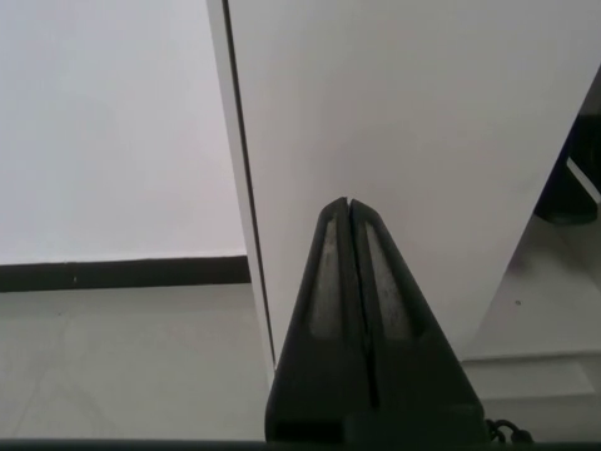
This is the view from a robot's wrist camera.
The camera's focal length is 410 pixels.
the spot at (522, 39) camera distance: 28 cm.
the spot at (511, 395) camera range: 68 cm.
the spot at (580, 194) z distance from camera: 46 cm.
distance from camera to the spot at (523, 53): 29 cm.
distance from camera to the spot at (58, 409): 72 cm.
sensor-to-spot at (299, 164) distance: 35 cm.
the spot at (164, 401) z-depth: 72 cm.
